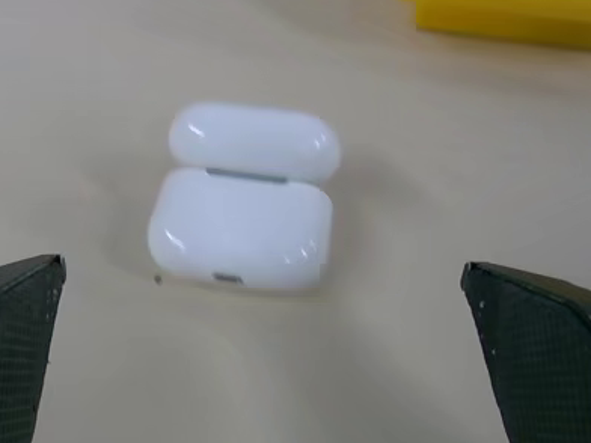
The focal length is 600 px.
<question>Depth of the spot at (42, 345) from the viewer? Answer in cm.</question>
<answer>About 8.7 centimeters</answer>
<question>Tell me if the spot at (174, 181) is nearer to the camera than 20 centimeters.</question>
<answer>Yes</answer>
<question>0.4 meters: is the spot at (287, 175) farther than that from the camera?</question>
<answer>No</answer>
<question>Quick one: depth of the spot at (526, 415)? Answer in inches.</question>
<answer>About 3.3 inches</answer>
